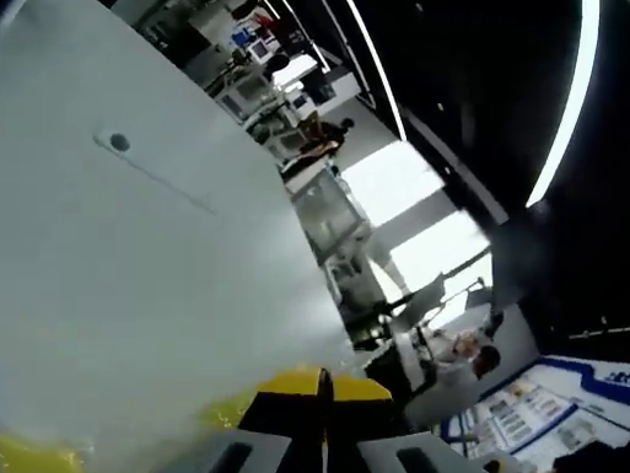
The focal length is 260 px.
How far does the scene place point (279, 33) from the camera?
7.685 feet

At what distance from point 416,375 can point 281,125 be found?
313.8 centimetres

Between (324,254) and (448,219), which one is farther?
(448,219)

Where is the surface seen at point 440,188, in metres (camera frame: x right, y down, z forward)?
(2.570, -1.011, 4.871)

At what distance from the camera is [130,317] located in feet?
0.67

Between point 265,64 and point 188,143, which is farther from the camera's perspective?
point 265,64

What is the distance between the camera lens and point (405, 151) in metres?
5.46

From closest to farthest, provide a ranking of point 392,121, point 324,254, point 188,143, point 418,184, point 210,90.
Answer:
point 188,143 < point 324,254 < point 210,90 < point 418,184 < point 392,121

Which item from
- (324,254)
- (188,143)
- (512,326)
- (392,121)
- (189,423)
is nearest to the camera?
(189,423)

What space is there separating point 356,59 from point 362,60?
0.15m

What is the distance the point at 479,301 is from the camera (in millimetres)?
1496

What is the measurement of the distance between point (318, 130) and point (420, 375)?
8.292ft

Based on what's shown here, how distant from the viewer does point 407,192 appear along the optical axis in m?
5.13

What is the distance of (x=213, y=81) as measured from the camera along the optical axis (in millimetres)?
2349

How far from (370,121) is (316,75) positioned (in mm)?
3535

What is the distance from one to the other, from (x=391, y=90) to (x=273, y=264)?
187.58 inches

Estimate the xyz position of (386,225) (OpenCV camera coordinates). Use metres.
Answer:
(1.413, -0.223, 5.045)

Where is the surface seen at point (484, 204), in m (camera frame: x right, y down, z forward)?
(2.781, -0.557, 3.616)

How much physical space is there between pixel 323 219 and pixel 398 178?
438.8cm

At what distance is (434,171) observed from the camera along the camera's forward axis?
16.574 feet

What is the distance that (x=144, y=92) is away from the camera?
411 mm

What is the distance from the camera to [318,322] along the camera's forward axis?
0.60m

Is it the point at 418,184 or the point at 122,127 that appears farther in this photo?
the point at 418,184
